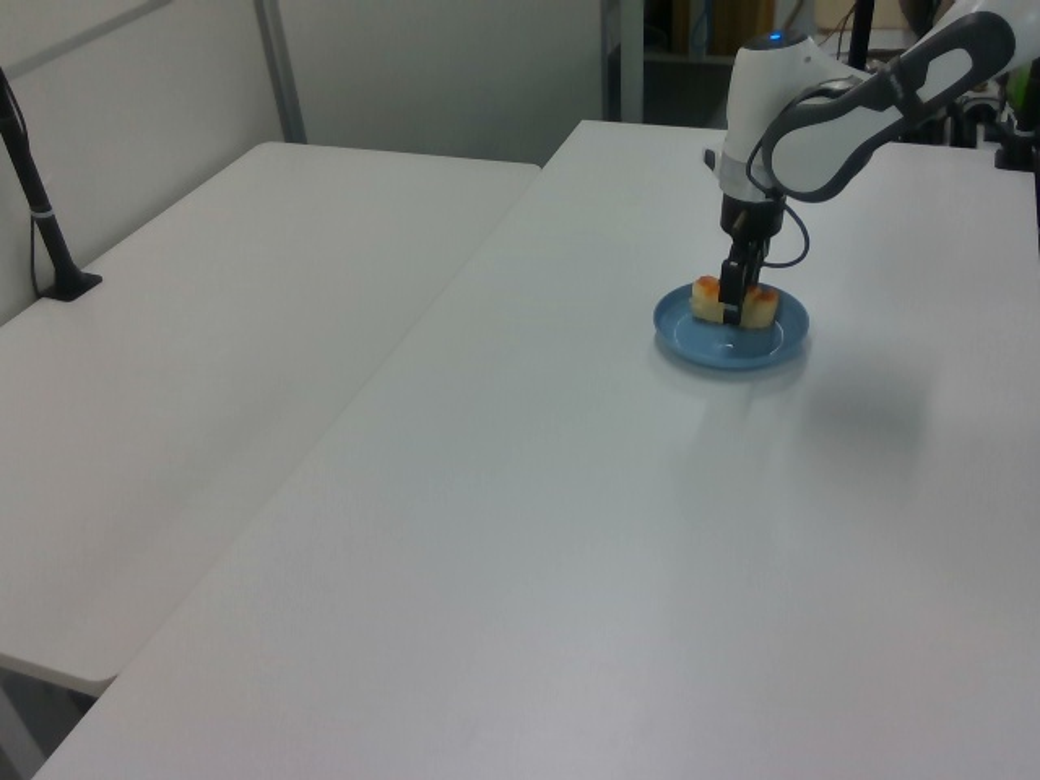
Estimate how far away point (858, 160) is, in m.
0.981
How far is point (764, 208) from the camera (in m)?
1.163
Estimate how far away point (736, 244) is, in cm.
119.9
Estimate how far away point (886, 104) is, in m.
0.940
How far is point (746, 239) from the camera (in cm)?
119.0
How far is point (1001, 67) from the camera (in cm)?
89.4
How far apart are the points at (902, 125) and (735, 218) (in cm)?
26.5
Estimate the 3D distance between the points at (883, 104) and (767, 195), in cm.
21.7
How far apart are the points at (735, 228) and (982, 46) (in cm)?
36.0
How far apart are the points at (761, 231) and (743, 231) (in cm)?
2.1
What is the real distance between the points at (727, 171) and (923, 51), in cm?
28.2
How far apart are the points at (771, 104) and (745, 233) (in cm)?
16.4
